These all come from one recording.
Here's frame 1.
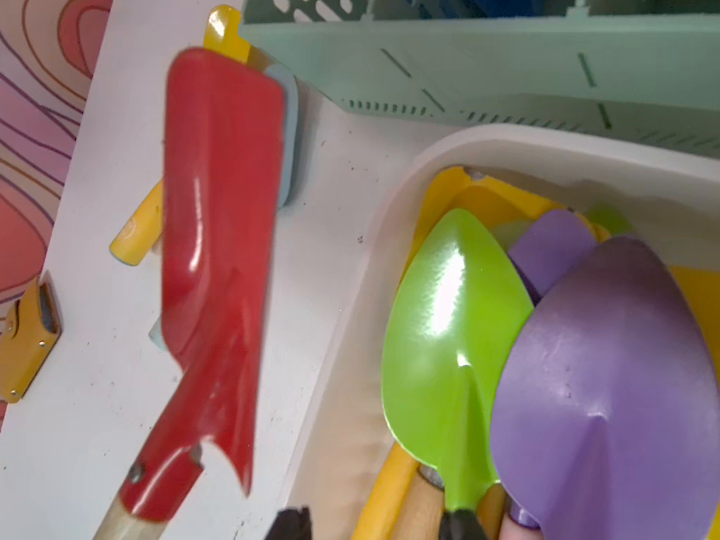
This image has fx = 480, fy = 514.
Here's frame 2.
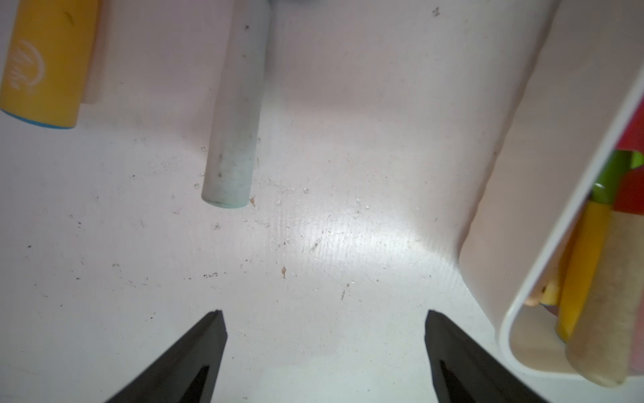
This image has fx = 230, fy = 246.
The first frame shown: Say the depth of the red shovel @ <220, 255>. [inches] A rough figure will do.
Depth: 5 inches.
